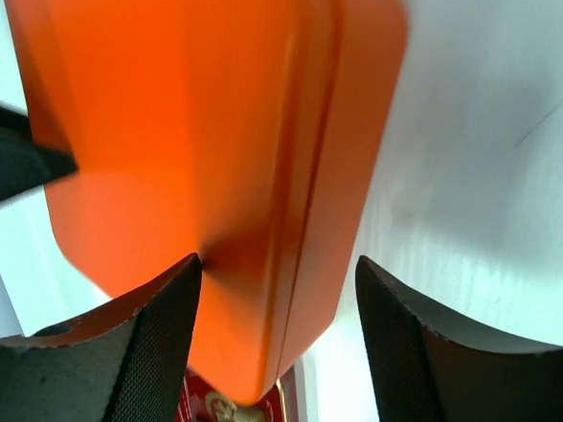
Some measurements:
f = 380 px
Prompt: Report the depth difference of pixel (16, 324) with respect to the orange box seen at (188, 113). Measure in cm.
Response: 59.9cm

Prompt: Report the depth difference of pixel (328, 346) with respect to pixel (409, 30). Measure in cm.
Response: 7.8cm

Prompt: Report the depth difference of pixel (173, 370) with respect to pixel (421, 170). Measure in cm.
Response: -4.0cm

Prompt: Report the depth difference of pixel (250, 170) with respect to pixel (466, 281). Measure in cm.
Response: -3.8cm

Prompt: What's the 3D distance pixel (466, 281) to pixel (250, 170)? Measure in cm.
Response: 10.3cm

